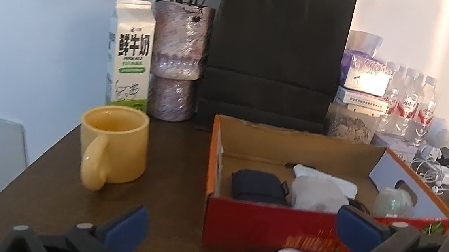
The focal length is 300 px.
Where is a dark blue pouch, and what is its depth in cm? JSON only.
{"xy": [257, 186], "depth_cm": 38.6}
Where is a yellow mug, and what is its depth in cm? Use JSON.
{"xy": [115, 144], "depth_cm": 34.1}
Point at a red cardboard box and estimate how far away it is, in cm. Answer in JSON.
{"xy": [269, 225], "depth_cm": 28.7}
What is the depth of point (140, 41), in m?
0.490
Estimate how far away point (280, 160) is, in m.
0.516
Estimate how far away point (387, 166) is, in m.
0.498
